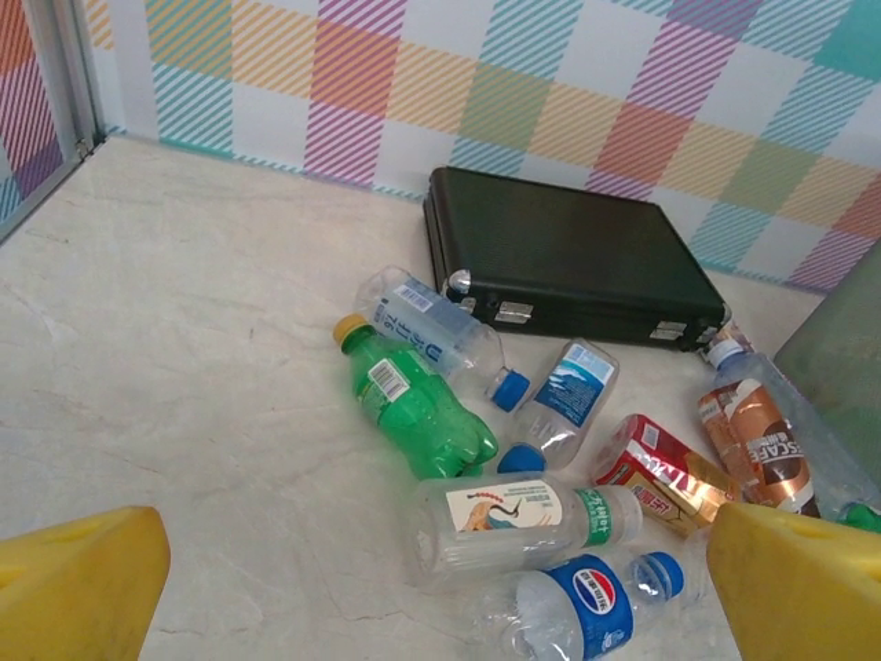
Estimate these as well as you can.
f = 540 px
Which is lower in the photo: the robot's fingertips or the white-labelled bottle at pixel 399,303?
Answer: the robot's fingertips
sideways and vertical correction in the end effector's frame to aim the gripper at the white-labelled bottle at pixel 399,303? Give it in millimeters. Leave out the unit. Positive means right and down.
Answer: (-27, +102)
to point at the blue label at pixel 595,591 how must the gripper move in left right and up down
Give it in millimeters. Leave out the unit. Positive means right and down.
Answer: (+94, +200)
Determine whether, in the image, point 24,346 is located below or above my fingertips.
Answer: above
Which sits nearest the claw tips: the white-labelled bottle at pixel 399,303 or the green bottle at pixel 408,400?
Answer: green bottle
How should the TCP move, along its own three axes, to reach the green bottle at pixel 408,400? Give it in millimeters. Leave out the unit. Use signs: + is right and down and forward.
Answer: (-17, +137, +253)
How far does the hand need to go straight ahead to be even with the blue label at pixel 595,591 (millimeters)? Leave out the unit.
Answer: 146
